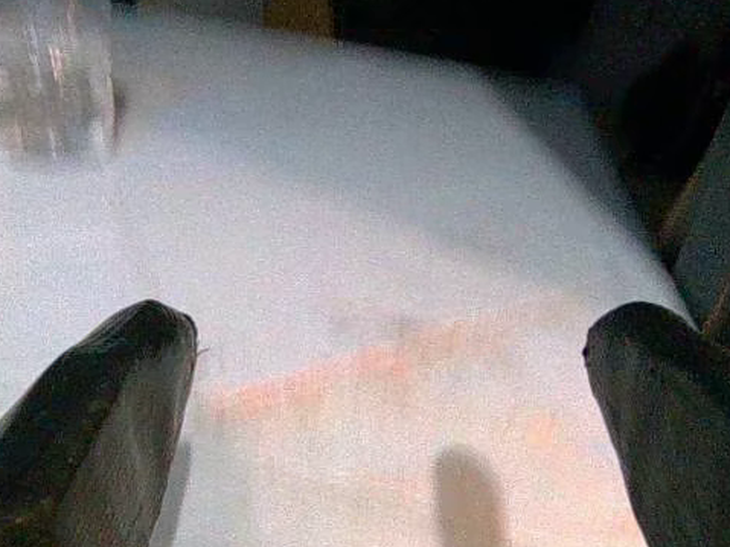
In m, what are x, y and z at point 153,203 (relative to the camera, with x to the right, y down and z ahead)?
(-0.099, -0.033, 0.287)

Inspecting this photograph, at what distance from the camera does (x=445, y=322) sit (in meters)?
0.234

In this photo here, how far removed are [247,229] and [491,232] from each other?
4.94 inches

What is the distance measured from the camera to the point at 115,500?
6.8 centimetres

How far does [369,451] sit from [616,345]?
9.4cm

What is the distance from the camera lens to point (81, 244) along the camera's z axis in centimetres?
24.3

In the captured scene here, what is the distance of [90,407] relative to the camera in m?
0.065

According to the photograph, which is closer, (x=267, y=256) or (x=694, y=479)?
(x=694, y=479)

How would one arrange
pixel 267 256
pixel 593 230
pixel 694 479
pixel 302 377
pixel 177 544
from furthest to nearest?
pixel 593 230
pixel 267 256
pixel 302 377
pixel 177 544
pixel 694 479

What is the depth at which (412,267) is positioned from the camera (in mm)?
269

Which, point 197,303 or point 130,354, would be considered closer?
point 130,354

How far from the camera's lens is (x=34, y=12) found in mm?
277

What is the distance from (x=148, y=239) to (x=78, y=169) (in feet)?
0.288

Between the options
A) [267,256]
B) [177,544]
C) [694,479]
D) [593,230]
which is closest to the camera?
[694,479]

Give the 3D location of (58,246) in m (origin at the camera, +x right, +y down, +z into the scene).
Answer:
(-0.121, -0.011, 0.239)

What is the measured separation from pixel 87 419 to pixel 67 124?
11.09 inches

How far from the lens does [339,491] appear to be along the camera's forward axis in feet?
0.520

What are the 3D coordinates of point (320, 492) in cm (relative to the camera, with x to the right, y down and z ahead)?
(-1.1, 5.6, 15.7)

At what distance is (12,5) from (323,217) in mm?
169

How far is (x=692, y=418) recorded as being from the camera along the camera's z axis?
0.074m

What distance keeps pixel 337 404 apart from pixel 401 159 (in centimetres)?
25.0

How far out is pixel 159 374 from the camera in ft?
0.269

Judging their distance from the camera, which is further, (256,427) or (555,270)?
(555,270)
